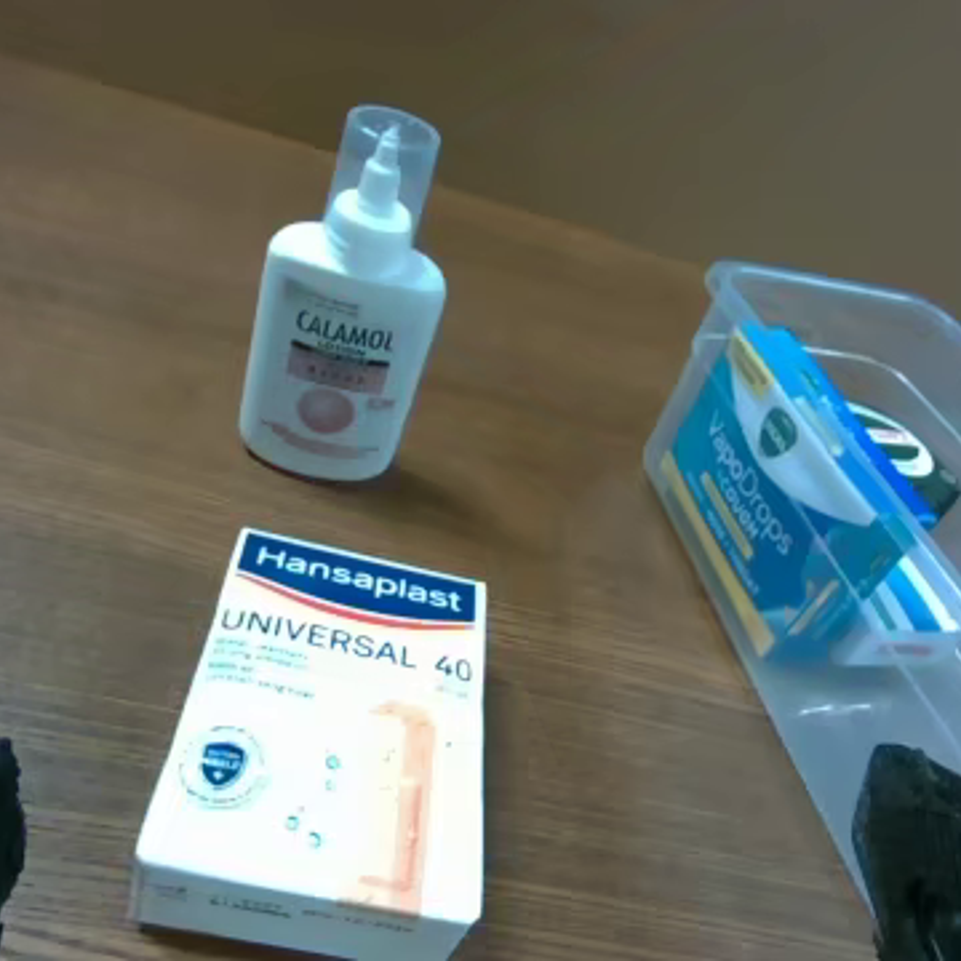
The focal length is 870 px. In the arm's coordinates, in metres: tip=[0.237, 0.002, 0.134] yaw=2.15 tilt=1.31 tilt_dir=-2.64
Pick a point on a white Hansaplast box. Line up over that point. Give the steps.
White Hansaplast box: pixel (310, 850)
Where the gripper would land: below the image
Offset right in the image ≈ 0.001 m
Offset up in the image ≈ 0.046 m
Image right, in the arm's axes = (cos(yaw), sin(yaw)) = (cos(2.15), sin(2.15)) = (-0.547, 0.837)
Image up, in the arm's axes = (-sin(yaw), cos(yaw)) = (-0.837, -0.547)
Move = offset right * image right + offset up * image up = 0.001 * (-0.547, 0.837) + 0.046 * (-0.837, -0.547) = (-0.039, -0.024) m
New position = tip + move = (0.237, 0.002) + (-0.039, -0.024) = (0.198, -0.022) m
Length of the move = sqrt((-0.039)^2 + (-0.024)^2) = 0.046 m
Lined up before moving (within 0.02 m)? 0.046 >= 0.02, so no
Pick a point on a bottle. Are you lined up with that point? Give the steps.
Bottle: pixel (351, 289)
Where the gripper would land: below the image
Offset right in the image ≈ -0.014 m
Offset up in the image ≈ 0.209 m
Image right, in the arm's axes = (cos(yaw), sin(yaw)) = (cos(2.15), sin(2.15)) = (-0.547, 0.837)
Image up, in the arm's axes = (-sin(yaw), cos(yaw)) = (-0.837, -0.547)
Move = offset right * image right + offset up * image up = -0.014 * (-0.547, 0.837) + 0.209 * (-0.837, -0.547) = (-0.167, -0.126) m
New position = tip + move = (0.237, 0.002) + (-0.167, -0.126) = (0.070, -0.124) m
Length of the move = sqrt((-0.167)^2 + (-0.126)^2) = 0.209 m
Lined up (within 0.02 m)? 0.209 >= 0.02, so no
